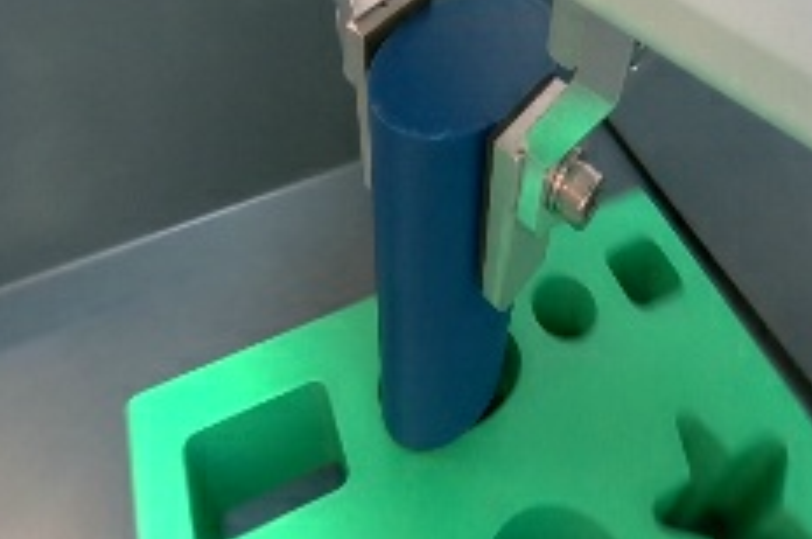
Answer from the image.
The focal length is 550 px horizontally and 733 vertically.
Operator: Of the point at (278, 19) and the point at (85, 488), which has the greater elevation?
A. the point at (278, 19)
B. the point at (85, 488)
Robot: A.
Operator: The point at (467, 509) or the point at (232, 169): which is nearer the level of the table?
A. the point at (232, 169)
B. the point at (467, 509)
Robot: A.
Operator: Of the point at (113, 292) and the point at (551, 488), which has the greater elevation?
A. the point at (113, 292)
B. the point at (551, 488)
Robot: B.
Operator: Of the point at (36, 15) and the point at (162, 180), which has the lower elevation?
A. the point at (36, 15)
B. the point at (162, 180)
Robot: B.
